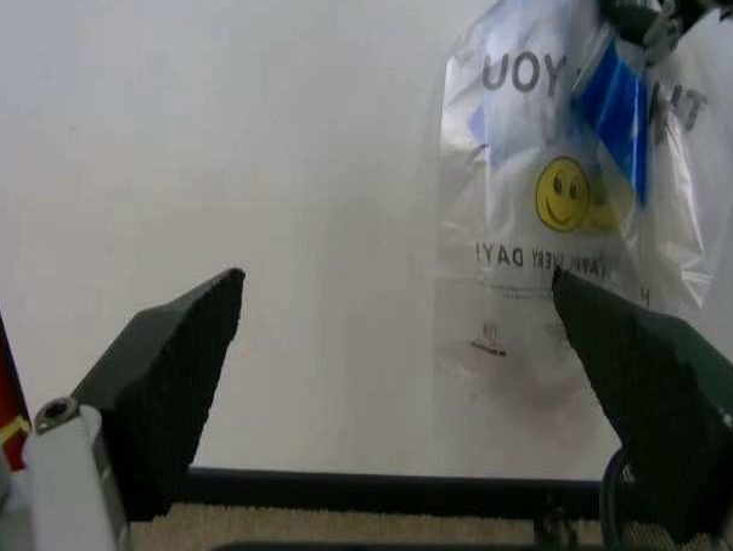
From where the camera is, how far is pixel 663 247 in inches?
14.34

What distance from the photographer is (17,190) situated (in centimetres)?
50.5

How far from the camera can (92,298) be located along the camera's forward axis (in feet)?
1.76

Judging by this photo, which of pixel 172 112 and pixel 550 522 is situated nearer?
pixel 172 112

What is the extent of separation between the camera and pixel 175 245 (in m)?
0.51

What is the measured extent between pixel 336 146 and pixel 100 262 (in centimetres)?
33.8

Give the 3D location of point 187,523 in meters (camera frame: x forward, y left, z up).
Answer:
(0.573, 0.262, -0.273)

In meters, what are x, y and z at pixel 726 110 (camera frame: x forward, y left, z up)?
(0.444, -0.402, 0.138)

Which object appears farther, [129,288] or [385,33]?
[129,288]

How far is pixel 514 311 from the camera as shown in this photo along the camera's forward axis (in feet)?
1.38

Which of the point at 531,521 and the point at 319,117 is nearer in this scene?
the point at 319,117

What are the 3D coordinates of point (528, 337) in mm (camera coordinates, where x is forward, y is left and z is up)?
(435, -178, -51)

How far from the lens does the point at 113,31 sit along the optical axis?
45.5 cm

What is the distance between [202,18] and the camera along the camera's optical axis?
17.63 inches

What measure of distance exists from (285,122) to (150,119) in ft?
0.54

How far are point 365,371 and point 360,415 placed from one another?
0.173 ft

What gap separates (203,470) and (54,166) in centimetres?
37.0

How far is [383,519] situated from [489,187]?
0.40 metres

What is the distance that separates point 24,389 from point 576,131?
2.556 feet

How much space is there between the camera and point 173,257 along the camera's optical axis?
0.52 m

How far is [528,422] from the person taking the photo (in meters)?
0.55
